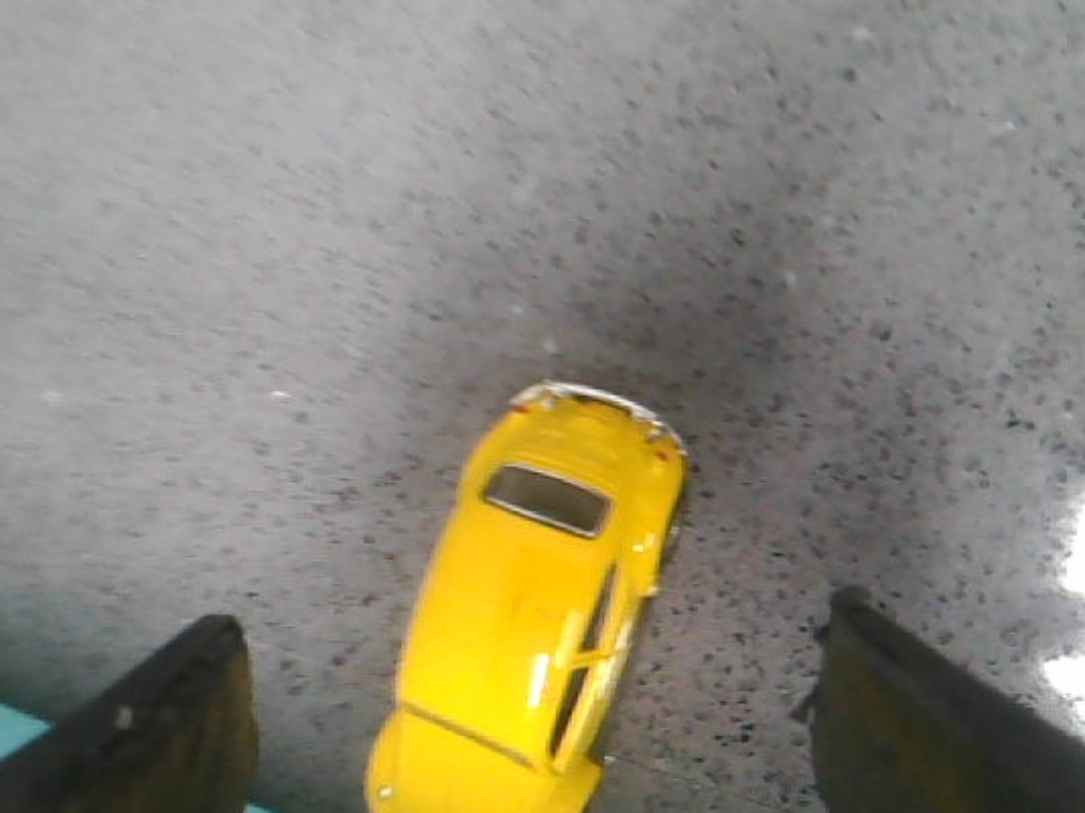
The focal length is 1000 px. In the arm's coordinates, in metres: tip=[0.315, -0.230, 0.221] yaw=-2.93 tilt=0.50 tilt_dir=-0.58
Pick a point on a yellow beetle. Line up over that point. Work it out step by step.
Yellow beetle: pixel (544, 568)
Where the gripper would land: (682, 604)
Gap right in the image ≈ -0.018 m
Gap up in the image ≈ 0.010 m
Image right, in the arm's axes = (cos(yaw), sin(yaw)) = (cos(-2.93), sin(-2.93)) = (-0.978, -0.210)
Image up, in the arm's axes = (-sin(yaw), cos(yaw)) = (0.210, -0.978)
Move = gap right × image right + gap up × image up = -0.018 × (-0.978, -0.210) + 0.010 × (0.210, -0.978) = (0.020, -0.006) m
New position = tip + move = (0.315, -0.230) + (0.020, -0.006) = (0.335, -0.236) m
Distance to move = √(0.020² + (-0.006)²) = 0.021 m
Lined up to begin with (within 0.02 m)? 0.021 ≥ 0.02, so no
